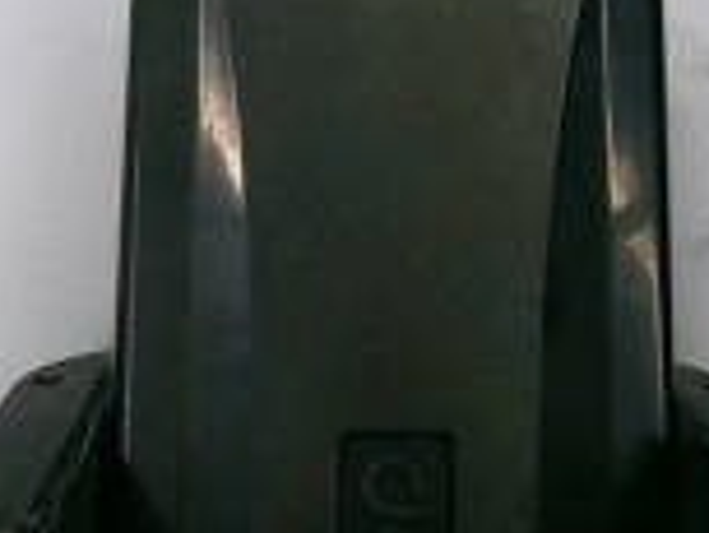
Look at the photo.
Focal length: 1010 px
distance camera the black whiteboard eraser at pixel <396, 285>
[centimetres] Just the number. 7.8
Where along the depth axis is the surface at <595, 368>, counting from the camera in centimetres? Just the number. 7.8
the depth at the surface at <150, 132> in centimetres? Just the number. 8.0
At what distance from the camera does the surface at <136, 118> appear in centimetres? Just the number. 8.1
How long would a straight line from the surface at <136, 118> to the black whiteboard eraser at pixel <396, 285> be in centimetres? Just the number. 2.5
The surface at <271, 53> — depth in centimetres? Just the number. 8.2
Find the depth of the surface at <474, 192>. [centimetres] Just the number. 8.0
